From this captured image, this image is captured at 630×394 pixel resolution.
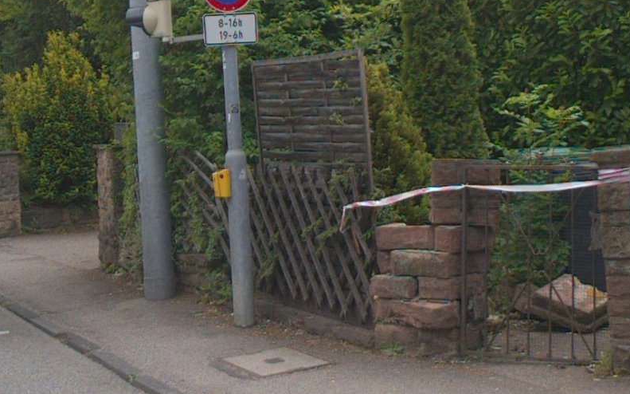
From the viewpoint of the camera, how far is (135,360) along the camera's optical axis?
8.78 meters

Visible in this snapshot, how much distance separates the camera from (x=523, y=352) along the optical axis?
310 inches

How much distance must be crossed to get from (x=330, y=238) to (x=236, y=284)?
1703 mm

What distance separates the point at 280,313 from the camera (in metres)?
9.81

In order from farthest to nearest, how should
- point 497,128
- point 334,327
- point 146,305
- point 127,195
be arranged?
1. point 127,195
2. point 497,128
3. point 146,305
4. point 334,327

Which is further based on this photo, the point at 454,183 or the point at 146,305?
the point at 146,305

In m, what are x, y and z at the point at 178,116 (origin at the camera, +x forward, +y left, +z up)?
(12.31, 1.32, 0.73)

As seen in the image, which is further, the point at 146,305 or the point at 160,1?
the point at 146,305

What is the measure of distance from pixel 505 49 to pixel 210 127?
2810 mm

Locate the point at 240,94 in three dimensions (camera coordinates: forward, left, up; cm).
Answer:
(1136, 66, 87)

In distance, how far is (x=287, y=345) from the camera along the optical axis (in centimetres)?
883

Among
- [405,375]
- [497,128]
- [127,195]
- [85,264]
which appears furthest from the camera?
[85,264]

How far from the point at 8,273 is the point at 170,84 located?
12.2 feet

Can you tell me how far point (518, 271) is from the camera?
9704 mm

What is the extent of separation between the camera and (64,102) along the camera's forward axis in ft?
66.9

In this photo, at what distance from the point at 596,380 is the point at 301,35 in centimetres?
573

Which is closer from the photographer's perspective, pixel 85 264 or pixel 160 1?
pixel 160 1

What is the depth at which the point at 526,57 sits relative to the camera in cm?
1157

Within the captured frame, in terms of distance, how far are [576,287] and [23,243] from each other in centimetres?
1105

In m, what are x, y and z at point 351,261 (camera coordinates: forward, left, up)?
(8.88, -0.24, -0.41)

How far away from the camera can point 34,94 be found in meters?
20.4

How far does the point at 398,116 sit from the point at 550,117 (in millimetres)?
2542

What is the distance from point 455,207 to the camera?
8.12m
